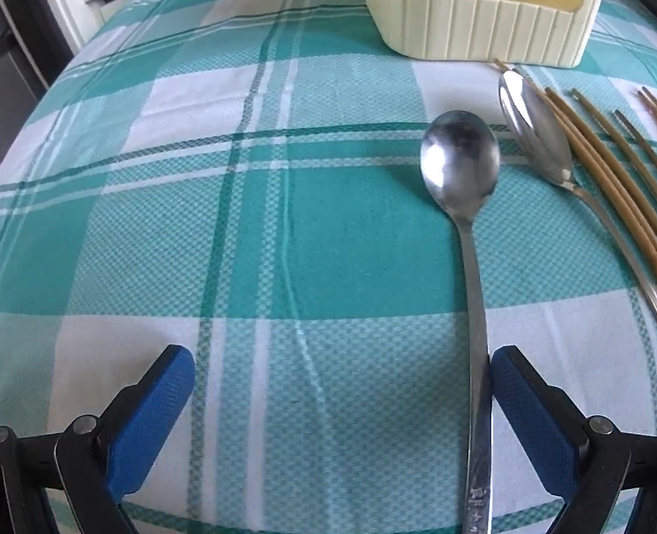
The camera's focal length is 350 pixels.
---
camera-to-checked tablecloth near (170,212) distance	15 cm
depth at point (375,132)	16 cm
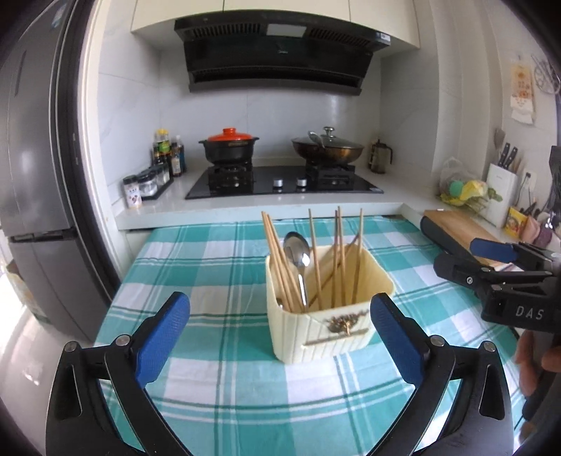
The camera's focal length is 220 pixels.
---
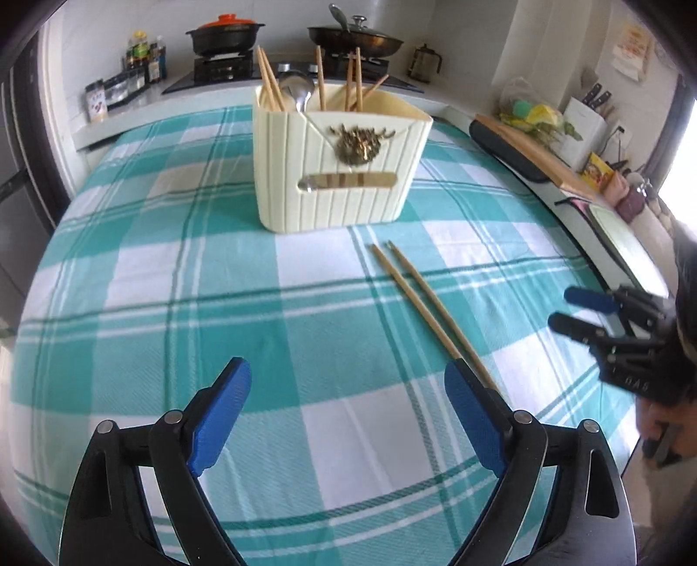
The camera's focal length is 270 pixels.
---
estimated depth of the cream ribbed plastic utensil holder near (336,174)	22 cm
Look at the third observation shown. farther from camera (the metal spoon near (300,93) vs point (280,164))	the metal spoon near (300,93)
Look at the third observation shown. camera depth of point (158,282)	20 cm
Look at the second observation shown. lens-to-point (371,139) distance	114 cm
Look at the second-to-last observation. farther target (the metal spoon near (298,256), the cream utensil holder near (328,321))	the metal spoon
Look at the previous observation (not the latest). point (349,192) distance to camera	77 cm
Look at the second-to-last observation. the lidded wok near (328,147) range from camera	75 cm
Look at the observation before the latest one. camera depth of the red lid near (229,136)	78 cm
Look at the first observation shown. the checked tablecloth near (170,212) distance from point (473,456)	16 cm
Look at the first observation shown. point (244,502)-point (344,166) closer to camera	point (244,502)
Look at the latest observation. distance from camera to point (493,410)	7 cm
